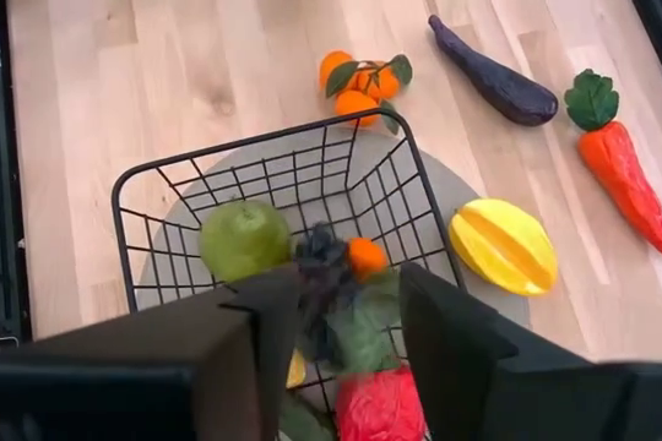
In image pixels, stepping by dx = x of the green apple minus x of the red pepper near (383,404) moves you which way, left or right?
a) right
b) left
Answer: b)
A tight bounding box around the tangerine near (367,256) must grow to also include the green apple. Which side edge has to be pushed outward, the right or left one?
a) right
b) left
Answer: b)
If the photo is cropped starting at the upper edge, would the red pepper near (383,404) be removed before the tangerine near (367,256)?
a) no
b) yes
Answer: a)
